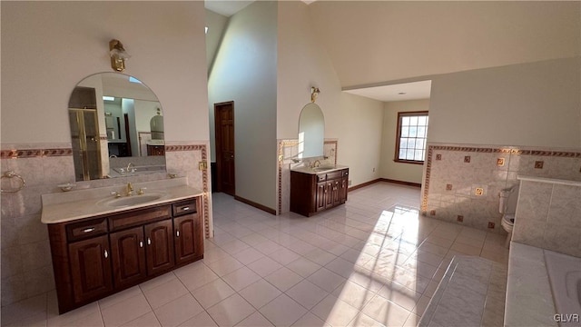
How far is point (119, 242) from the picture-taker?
6.95 feet

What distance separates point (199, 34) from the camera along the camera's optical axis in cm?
291

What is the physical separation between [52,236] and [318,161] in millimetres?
3780

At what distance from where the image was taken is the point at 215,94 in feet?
17.2

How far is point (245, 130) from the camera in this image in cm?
459

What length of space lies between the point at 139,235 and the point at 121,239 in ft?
0.46

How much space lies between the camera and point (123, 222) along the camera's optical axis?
212 cm

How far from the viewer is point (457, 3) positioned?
295cm

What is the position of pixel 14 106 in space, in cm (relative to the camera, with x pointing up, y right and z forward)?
(46, -223, 194)

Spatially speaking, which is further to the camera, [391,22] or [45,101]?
[391,22]

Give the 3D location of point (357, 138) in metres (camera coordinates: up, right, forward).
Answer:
(0.61, 1.62, 5.85)

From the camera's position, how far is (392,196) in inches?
216

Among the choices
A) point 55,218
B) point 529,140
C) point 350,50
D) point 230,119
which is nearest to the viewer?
point 55,218

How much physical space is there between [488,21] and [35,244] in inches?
211

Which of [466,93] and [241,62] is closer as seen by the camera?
[466,93]

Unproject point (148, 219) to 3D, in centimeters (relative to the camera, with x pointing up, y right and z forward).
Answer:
(-52, -133, 226)

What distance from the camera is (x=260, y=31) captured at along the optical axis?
398 centimetres

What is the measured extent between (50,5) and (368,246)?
4006 millimetres

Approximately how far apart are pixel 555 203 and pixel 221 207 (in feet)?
14.4

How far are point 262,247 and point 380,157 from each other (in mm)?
5059

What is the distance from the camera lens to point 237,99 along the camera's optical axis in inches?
185

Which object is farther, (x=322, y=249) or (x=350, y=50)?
(x=350, y=50)

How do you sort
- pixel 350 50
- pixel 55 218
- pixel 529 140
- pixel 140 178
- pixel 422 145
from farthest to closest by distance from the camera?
pixel 422 145
pixel 350 50
pixel 529 140
pixel 140 178
pixel 55 218
